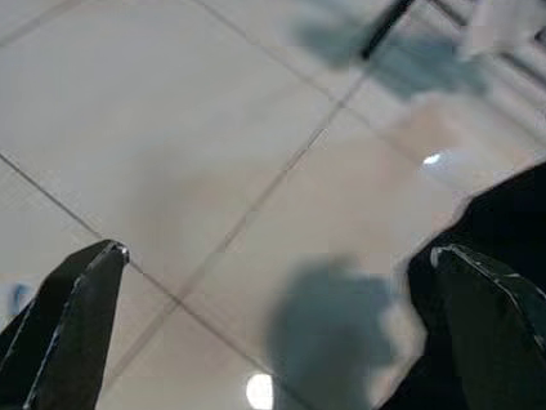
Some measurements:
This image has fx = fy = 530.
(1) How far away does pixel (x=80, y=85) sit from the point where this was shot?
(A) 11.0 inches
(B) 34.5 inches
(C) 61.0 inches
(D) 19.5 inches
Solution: B
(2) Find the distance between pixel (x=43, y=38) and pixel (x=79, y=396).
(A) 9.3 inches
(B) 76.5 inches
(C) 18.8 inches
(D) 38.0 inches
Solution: D
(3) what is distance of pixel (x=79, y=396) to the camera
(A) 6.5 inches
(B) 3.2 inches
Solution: B
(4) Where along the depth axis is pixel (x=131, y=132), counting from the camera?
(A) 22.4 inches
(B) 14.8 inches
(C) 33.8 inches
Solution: C
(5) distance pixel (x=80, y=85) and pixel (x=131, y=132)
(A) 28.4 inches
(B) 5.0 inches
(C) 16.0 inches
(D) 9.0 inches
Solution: B
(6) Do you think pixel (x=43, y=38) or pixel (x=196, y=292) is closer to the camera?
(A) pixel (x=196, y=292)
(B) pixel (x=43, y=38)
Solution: A
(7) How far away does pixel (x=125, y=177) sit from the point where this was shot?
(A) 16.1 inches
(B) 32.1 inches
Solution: B
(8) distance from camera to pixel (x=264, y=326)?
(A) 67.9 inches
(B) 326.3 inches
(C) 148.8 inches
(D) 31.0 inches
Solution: D
